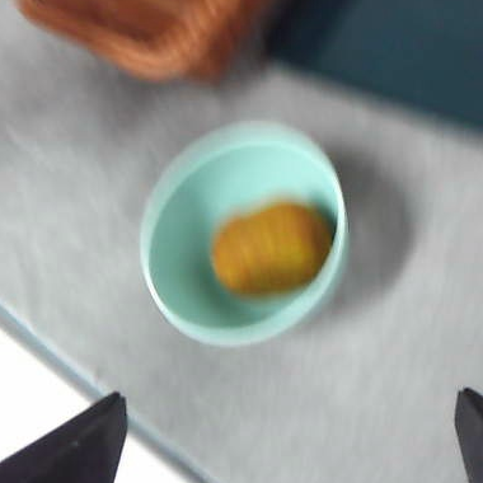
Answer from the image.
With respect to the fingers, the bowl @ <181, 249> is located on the left.
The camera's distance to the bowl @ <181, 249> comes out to 34 centimetres.
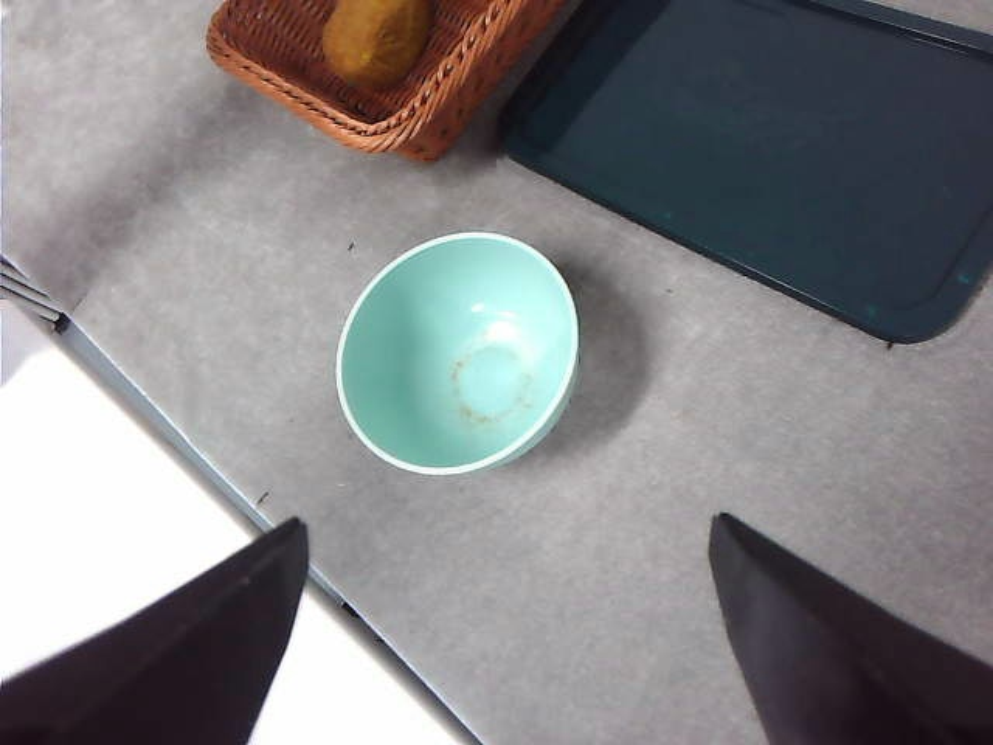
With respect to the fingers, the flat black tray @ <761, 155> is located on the right.
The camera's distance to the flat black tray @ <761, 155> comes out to 36 centimetres.
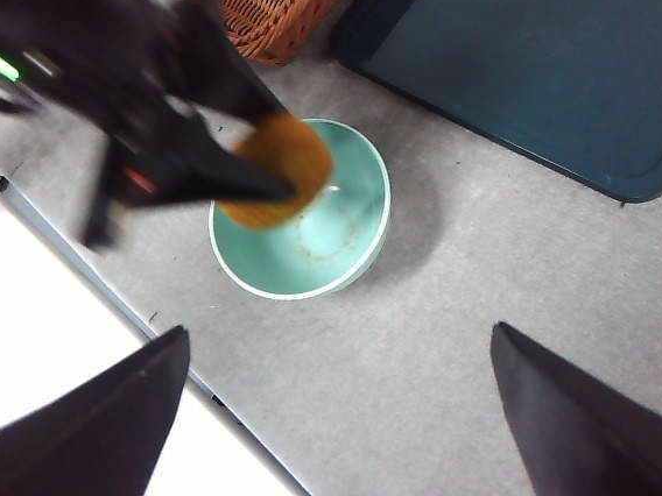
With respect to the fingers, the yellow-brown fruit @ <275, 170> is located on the left.
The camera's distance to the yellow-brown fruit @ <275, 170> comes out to 26 centimetres.
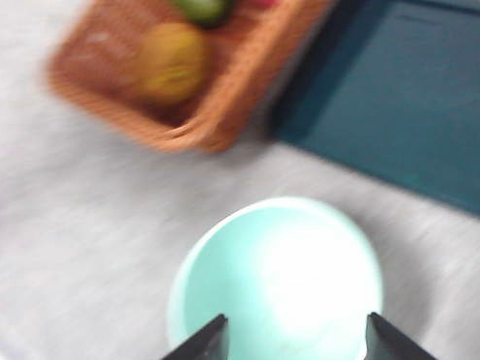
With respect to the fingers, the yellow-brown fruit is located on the left.
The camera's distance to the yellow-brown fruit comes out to 35 centimetres.
